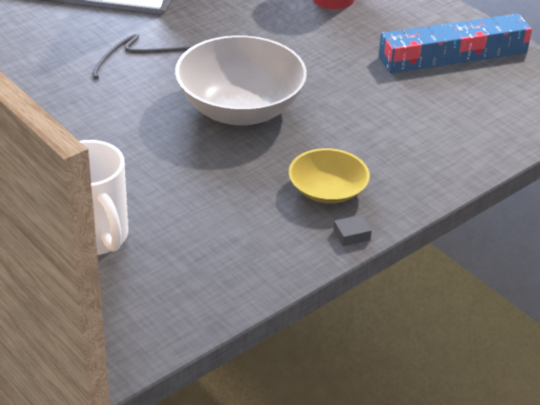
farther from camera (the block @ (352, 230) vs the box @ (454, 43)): The box.
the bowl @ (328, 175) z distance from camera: 1.30 m.
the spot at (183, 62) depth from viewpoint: 1.38 m.
